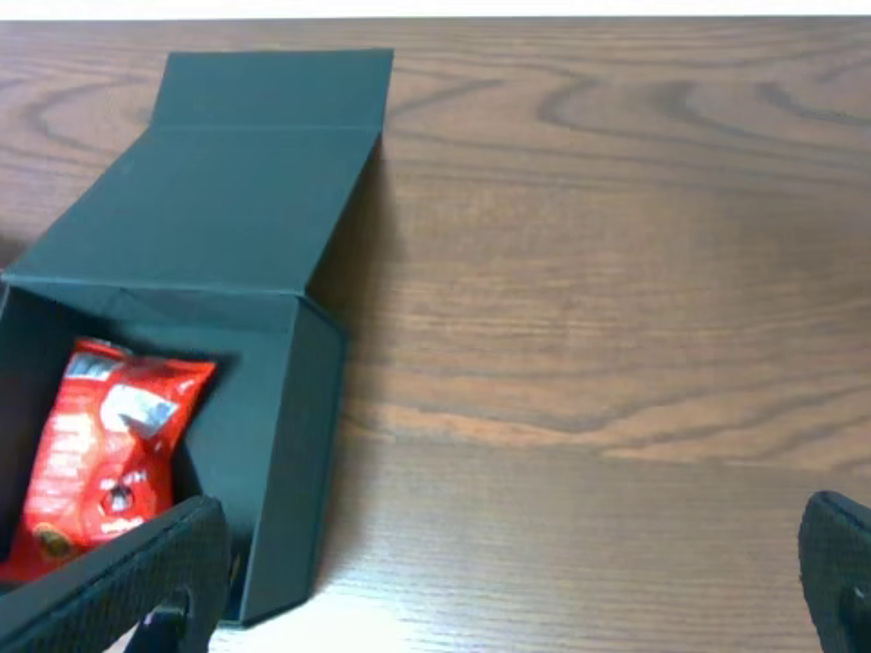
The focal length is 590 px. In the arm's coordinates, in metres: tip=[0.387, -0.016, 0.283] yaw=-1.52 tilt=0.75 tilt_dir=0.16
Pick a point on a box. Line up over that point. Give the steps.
Box: at (171, 265)
Going straight down, the gripper lands at: (552, 523)
Offset right in the image ≈ -0.232 m
Offset up in the image ≈ 0.149 m
Image right, in the arm's axes = (cos(yaw), sin(yaw)) = (cos(-1.52), sin(-1.52)) = (0.051, -0.999)
Image up, in the arm's axes = (-sin(yaw), cos(yaw)) = (0.999, 0.051)
Move = offset right × image right + offset up × image up = -0.232 × (0.051, -0.999) + 0.149 × (0.999, 0.051) = (0.137, 0.239) m
Target = tip + move = (0.387, -0.016) + (0.137, 0.239) = (0.524, 0.223) m
Distance to move = √(0.137² + 0.239²) = 0.275 m
Lined up already (within 0.02 m)? 0.275 ≥ 0.02, so no
